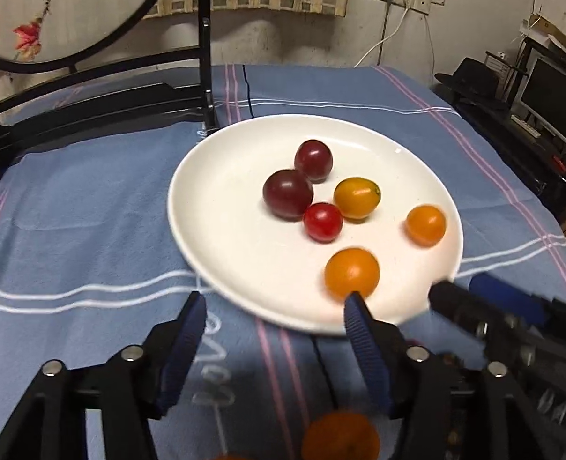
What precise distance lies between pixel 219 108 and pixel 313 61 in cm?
76.1

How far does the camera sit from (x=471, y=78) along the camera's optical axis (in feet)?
2.739

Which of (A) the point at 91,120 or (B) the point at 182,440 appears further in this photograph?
(A) the point at 91,120

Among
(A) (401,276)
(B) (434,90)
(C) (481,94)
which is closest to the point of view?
(A) (401,276)

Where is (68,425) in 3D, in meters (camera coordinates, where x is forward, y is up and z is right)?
(0.046, -0.052, -0.056)

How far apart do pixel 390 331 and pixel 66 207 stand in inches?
12.00

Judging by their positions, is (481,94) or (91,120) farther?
(481,94)

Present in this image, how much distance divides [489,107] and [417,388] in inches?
44.90

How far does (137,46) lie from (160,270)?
0.945 metres

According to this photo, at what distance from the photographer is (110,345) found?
0.159m

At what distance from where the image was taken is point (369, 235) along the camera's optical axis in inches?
9.50

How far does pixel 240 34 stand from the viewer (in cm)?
82.3

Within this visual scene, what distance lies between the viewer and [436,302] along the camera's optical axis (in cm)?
12.6

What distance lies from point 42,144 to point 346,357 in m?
0.464

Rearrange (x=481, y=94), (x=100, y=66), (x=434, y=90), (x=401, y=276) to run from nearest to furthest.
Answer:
(x=401, y=276), (x=100, y=66), (x=481, y=94), (x=434, y=90)

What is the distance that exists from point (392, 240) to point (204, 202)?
16.6cm

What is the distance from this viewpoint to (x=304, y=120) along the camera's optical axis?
315mm

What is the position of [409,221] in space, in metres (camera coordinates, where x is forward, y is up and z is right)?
(0.227, 0.007, 0.107)

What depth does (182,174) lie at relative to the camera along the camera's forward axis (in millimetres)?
232

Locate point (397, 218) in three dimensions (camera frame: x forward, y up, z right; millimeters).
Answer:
(256, 10, 108)

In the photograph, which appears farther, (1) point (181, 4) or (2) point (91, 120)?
(1) point (181, 4)

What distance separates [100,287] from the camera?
0.609 feet

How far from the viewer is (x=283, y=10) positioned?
662mm
